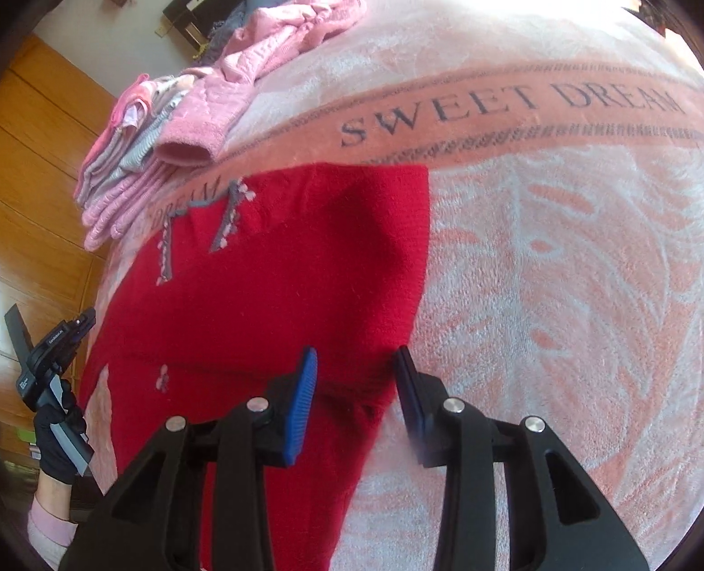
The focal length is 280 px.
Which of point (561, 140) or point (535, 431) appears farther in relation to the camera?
point (561, 140)

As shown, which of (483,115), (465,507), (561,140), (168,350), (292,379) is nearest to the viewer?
(465,507)

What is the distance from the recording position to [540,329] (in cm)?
11.7

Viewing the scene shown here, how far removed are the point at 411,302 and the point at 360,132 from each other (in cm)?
17.0

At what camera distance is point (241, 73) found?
353 mm

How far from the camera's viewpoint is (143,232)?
0.401 meters

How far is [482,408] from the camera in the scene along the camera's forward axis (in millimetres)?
118

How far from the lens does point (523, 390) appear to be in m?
0.112

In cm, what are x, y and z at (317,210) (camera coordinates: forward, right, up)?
(18.9, -2.4, 5.3)

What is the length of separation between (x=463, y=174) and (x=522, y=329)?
0.107 meters

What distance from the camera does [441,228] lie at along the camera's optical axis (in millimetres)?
160

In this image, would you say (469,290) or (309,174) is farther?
(309,174)

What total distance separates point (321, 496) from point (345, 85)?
39.5cm

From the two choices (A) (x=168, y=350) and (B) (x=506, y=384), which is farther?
(A) (x=168, y=350)

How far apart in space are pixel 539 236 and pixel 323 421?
0.541 feet

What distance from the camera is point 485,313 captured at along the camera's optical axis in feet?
0.439

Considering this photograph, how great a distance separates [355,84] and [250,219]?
0.205 m

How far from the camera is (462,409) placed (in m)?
0.075

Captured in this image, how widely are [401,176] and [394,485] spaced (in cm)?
18.0

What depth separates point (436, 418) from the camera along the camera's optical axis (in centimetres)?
7.6

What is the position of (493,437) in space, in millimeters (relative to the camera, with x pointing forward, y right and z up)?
(67, 43, -46)

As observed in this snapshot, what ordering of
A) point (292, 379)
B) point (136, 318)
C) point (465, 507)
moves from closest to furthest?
point (465, 507) < point (292, 379) < point (136, 318)

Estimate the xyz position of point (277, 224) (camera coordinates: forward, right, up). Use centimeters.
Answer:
(20.7, -5.9, 4.8)
